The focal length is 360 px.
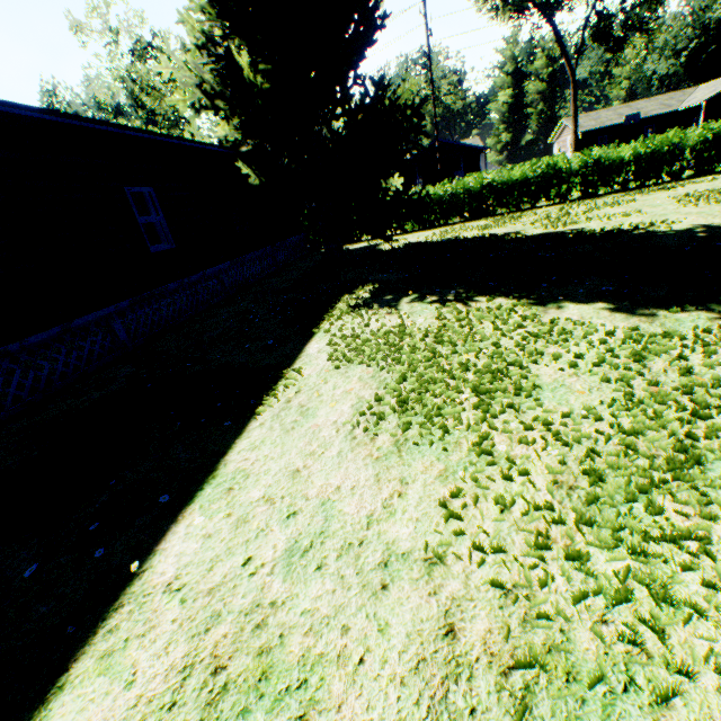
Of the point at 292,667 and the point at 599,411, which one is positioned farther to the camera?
the point at 599,411

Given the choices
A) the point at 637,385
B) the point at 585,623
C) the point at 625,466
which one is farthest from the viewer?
the point at 637,385

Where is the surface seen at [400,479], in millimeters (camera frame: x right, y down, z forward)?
(331, 983, 2980)

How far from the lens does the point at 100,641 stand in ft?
7.31

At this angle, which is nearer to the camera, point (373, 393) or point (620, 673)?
point (620, 673)

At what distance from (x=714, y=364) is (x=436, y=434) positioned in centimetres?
283

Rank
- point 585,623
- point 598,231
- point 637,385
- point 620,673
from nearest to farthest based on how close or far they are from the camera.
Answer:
point 620,673 → point 585,623 → point 637,385 → point 598,231

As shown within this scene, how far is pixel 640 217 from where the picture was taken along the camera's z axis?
1103cm

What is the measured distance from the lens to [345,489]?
9.85 feet

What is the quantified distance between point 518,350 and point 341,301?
4.98 meters

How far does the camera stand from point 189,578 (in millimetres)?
2514

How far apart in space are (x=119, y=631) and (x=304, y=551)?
121 centimetres

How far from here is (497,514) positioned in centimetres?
249

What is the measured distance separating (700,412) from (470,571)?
2.39 metres

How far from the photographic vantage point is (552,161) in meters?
18.6

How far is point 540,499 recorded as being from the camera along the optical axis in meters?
2.53

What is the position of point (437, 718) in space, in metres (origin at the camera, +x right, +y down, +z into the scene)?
(0.34, 1.59, 1.60)

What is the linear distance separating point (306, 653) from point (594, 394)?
10.6ft

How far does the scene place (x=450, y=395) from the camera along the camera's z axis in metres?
3.96

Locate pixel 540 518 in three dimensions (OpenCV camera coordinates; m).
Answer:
(1.19, 1.05, 2.40)

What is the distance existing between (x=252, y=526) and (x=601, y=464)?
2.70 m

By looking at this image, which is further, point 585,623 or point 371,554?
point 371,554

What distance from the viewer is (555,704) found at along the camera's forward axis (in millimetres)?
1564
